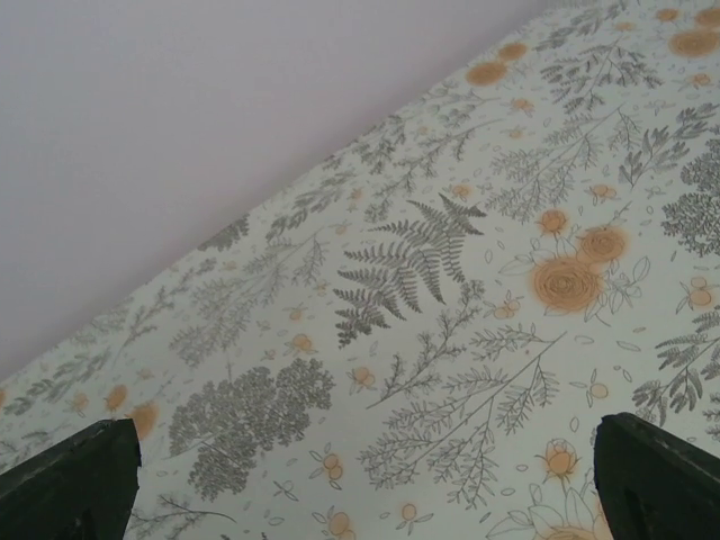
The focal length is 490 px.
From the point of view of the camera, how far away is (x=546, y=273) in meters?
0.343

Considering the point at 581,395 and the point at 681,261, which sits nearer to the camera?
the point at 581,395

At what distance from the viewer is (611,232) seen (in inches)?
13.69

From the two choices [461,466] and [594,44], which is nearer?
[461,466]

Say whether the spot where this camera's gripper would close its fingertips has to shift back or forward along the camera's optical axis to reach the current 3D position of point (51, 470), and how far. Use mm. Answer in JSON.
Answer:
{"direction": "back", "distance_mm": 25}

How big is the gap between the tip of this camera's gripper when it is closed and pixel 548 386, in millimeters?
236

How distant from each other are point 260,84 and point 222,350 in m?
0.232

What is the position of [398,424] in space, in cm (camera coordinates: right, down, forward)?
(2.5, 9.9, 31.3)

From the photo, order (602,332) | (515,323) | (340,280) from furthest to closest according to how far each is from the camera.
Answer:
1. (340,280)
2. (515,323)
3. (602,332)

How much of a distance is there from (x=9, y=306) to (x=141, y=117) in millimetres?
210

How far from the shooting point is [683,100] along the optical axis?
39.8 cm

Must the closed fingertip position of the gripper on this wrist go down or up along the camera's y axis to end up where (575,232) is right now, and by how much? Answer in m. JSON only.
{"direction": "up", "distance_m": 0.062}

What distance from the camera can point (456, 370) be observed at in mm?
322

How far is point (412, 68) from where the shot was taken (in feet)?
1.638

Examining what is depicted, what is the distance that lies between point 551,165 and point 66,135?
0.385 m

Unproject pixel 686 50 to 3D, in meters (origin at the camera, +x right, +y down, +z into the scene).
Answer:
(0.290, -0.195, 0.431)

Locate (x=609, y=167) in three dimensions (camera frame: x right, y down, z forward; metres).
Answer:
(0.195, -0.081, 0.382)

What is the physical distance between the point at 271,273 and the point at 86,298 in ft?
0.626

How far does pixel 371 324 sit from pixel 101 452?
0.938 ft

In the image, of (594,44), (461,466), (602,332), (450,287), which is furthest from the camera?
(594,44)

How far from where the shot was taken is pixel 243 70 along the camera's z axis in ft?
1.345

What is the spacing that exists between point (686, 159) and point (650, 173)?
2.8 centimetres

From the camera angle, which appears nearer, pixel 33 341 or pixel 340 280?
pixel 340 280

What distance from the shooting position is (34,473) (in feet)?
0.225

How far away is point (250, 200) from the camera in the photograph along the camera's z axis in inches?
19.37

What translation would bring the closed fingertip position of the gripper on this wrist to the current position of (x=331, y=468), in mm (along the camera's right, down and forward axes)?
(-19, 92, 214)

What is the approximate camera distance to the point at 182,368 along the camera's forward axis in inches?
15.52
